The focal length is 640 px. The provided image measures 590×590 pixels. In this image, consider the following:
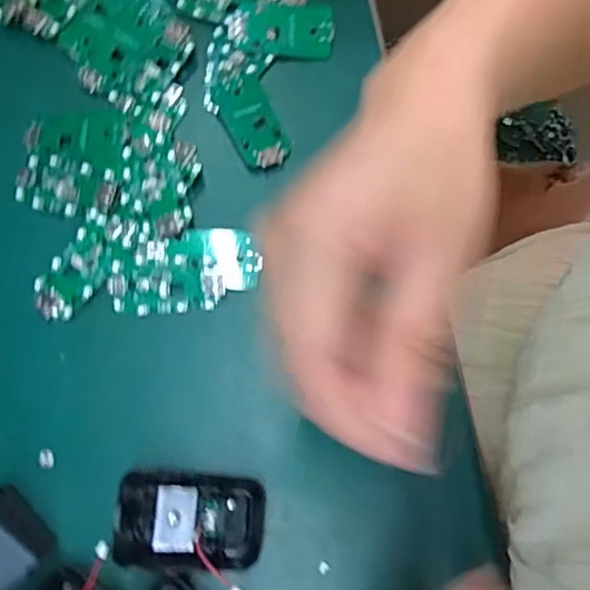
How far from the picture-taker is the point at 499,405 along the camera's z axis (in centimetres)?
33.7

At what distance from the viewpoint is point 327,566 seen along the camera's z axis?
1.051 feet

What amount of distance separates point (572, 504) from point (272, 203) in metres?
0.230

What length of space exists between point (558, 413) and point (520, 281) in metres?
0.178

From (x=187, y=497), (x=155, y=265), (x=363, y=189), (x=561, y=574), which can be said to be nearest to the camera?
(x=363, y=189)

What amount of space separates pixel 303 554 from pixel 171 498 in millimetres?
72

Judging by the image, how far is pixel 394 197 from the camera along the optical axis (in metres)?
0.175

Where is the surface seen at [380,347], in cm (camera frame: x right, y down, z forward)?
(2.3, 1.4, 17.3)

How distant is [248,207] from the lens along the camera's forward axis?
0.377 meters

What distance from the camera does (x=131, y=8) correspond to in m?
0.399

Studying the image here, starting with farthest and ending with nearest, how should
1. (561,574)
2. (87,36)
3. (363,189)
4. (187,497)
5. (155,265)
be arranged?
(87,36) > (155,265) > (187,497) > (561,574) > (363,189)

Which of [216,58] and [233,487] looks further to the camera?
[216,58]

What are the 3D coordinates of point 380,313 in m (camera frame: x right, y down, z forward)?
(0.024, 0.005, 0.176)

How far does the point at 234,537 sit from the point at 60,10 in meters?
0.337

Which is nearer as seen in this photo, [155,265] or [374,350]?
[374,350]

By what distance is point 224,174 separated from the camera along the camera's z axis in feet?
1.244

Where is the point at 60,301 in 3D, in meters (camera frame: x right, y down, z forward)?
(-0.132, 0.003, 0.355)

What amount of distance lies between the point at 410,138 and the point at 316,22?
0.804ft

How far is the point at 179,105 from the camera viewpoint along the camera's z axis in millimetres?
389

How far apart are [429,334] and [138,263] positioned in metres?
0.220

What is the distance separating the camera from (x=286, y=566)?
31.9 centimetres

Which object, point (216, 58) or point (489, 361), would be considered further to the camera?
point (216, 58)

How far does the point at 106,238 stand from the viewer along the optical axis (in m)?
0.361
